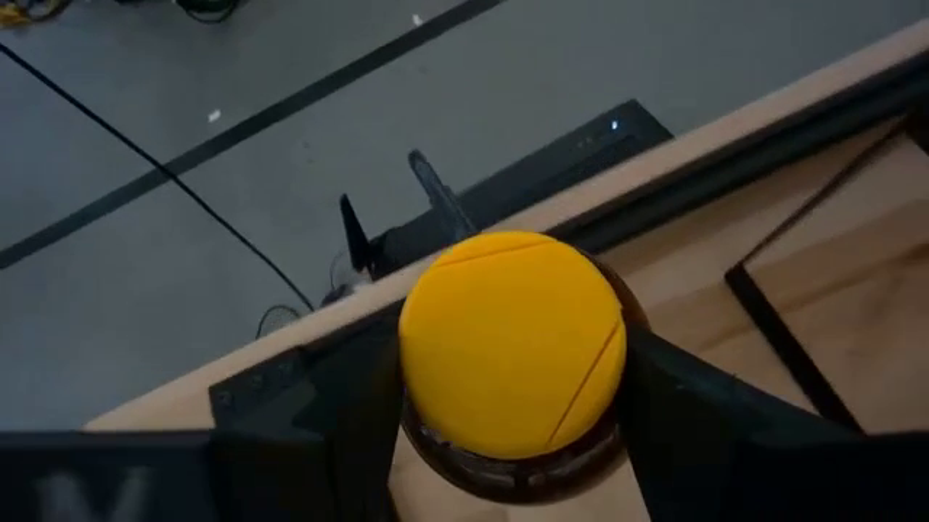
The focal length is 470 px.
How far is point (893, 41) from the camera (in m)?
0.236
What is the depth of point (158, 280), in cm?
148.9
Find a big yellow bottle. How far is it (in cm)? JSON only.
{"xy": [511, 345], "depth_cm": 8.9}
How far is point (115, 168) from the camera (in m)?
1.663
